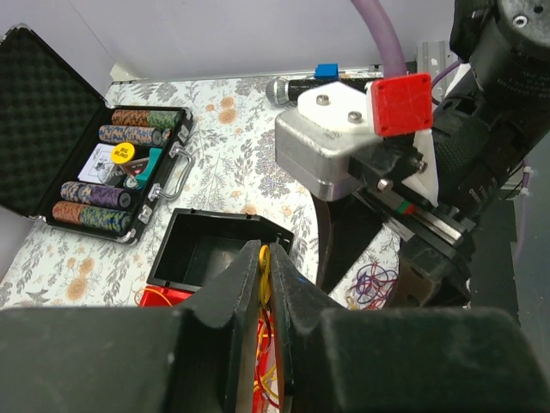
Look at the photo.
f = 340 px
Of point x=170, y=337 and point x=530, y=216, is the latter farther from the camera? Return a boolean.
True
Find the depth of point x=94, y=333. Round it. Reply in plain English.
3 centimeters.
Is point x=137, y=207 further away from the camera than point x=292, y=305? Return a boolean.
True
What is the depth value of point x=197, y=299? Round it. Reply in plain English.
About 8 centimeters.
